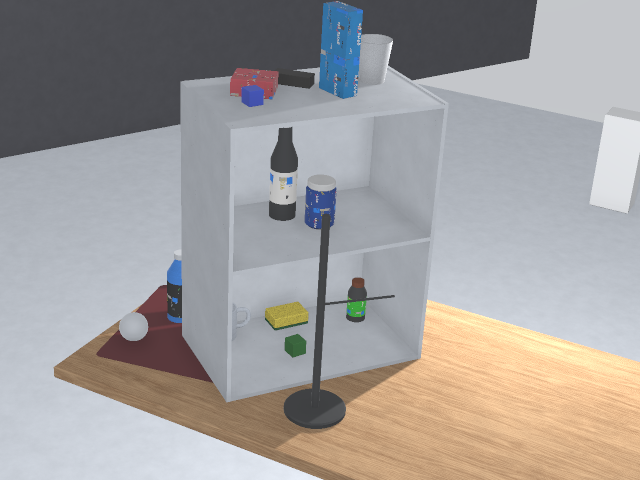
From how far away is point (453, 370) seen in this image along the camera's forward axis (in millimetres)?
2486

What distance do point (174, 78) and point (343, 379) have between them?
158.35 inches

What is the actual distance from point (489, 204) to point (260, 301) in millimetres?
3093

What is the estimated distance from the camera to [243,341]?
2.532m

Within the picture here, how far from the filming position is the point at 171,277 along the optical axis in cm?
255.8

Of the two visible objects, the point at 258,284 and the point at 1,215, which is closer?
the point at 258,284

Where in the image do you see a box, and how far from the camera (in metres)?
[254, 78], 2.210 metres

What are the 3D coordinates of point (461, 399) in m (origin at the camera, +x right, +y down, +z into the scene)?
(0.310, 0.349, 2.384)

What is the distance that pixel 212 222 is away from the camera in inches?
87.80

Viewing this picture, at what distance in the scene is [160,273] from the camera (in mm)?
4703

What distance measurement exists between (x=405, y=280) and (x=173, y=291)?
0.548 meters

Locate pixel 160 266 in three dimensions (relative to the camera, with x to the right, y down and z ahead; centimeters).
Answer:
(-69.8, 11.6, 476.0)

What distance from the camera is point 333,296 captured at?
106.59 inches

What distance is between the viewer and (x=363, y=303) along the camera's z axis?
8.588 ft

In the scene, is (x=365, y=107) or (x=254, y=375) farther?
(x=254, y=375)

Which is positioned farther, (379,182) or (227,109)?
(379,182)

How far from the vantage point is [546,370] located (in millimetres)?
2506

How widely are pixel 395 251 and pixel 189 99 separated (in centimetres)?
61.9
